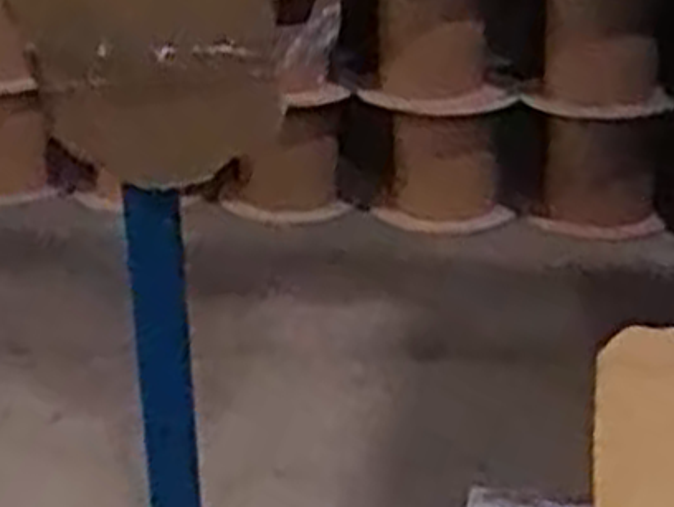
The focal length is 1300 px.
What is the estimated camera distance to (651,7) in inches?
104.64

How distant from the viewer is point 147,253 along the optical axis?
1.431 m

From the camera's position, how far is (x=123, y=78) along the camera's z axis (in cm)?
138.6

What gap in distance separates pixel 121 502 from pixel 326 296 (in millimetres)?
801

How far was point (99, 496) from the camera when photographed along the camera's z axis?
7.310ft

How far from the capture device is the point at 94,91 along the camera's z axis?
140.2 centimetres

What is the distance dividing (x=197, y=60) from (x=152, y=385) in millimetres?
404

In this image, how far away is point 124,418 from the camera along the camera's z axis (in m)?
2.378

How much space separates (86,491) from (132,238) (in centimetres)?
93.0

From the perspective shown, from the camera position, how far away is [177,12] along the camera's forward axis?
1.363 metres

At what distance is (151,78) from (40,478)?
113.9cm

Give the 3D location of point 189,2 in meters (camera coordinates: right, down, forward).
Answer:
(-0.156, -0.265, 1.354)

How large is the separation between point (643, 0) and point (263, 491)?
1280 millimetres

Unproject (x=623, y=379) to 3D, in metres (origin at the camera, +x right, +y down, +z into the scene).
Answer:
(0.198, 0.087, 0.911)

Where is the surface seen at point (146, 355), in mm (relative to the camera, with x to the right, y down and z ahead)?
(-220, 118, 1494)

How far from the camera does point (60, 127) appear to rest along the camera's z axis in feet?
4.722

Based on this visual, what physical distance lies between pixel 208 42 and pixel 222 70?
2.51 inches

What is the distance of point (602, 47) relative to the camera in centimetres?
286.8
